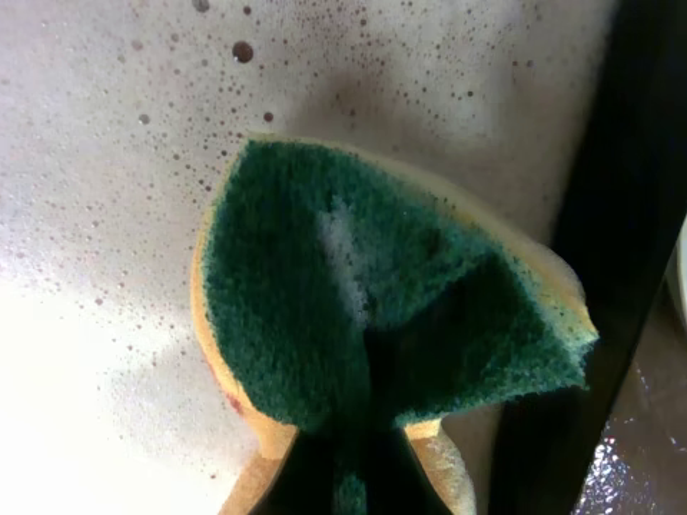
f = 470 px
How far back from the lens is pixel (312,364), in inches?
3.4 inches
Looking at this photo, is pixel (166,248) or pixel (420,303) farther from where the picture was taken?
pixel (166,248)
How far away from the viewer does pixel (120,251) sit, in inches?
4.5 inches
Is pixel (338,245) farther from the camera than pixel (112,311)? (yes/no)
no
